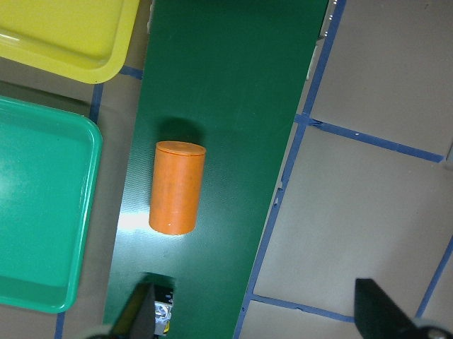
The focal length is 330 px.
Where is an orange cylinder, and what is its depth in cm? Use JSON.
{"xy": [178, 160], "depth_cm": 28.7}
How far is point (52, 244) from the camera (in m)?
0.406
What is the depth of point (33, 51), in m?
0.330
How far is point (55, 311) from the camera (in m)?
0.403
